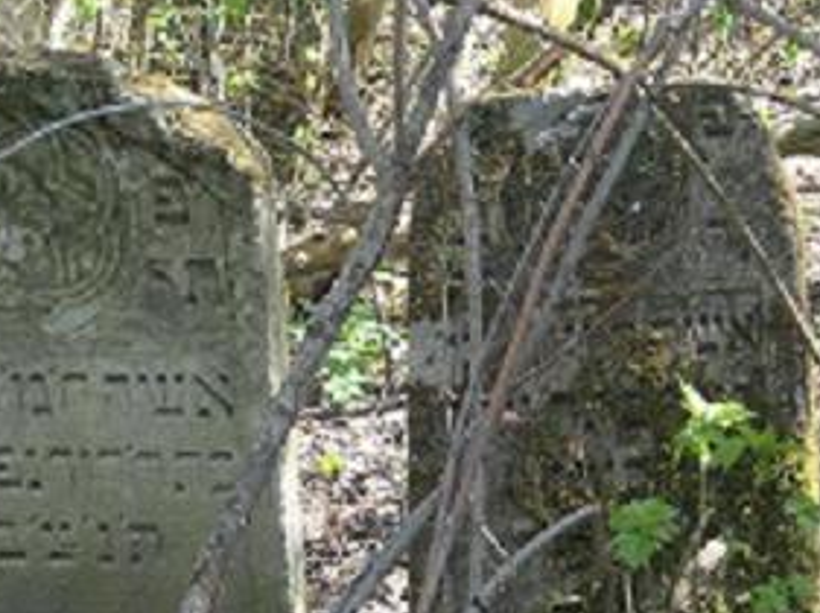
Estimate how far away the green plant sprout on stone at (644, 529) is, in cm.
330.7
